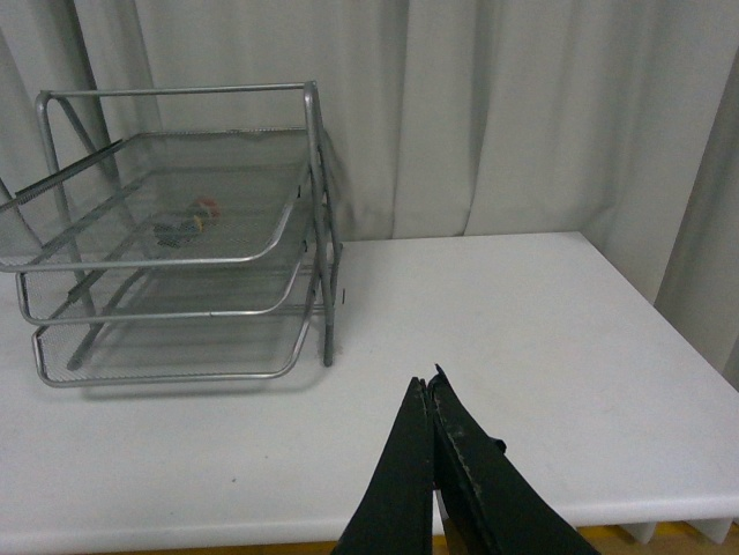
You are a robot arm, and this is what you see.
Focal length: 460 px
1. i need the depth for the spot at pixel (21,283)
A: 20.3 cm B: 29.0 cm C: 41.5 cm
C
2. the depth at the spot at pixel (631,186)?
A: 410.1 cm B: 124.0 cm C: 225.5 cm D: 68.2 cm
D
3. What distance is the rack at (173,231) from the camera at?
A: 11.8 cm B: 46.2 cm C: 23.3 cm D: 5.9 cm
B
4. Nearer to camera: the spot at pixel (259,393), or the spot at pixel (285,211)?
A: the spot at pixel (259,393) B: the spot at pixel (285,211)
B
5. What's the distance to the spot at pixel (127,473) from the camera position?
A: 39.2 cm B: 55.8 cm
A
